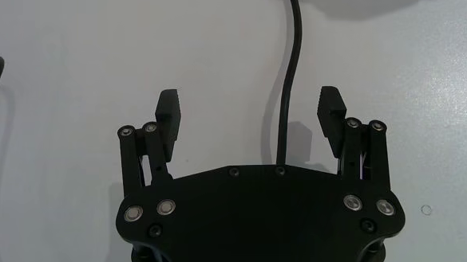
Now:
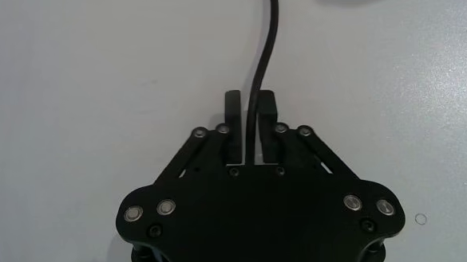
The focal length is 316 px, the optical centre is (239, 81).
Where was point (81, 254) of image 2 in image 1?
[115, 246]
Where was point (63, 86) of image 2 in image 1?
[95, 93]
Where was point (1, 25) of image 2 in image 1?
[36, 39]
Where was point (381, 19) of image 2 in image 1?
[386, 31]
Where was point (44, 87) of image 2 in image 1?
[77, 95]
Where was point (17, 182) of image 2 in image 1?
[54, 181]
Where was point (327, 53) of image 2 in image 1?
[338, 62]
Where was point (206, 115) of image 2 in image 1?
[228, 119]
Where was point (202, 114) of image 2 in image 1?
[225, 118]
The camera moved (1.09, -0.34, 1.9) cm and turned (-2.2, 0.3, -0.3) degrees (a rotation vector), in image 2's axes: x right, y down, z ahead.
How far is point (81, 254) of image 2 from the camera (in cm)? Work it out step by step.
In image 1: (115, 246)
Lens distortion: small
Corrected for the turn = (115, 246) rotated by (2.2, -0.3, 0.3) degrees = (115, 231)
Parallax in x = 115 - 81 = 34 px
Pixels from centre = 115 - 239 = -124 px
Depth = (focal length × move right - pixels from centre × move ahead) / parallax = (316 × 1.09 - (-124) × 1.9) / 34 = (344.44 - (-235.6)) / 34 = 580.04 / 34 = 17.1 cm
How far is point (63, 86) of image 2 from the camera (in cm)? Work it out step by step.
In image 1: (95, 93)
Lens distortion: small
Corrected for the turn = (95, 93) rotated by (2.2, -0.3, 0.3) degrees = (93, 80)
Parallax in x = 93 - 63 = 30 px
Pixels from centre = 93 - 239 = -146 px
Depth = (focal length × move right - pixels from centre × move ahead) / parallax = (316 × 1.09 - (-146) × 1.9) / 30 = (344.44 - (-277.4)) / 30 = 621.84 / 30 = 20.7 cm
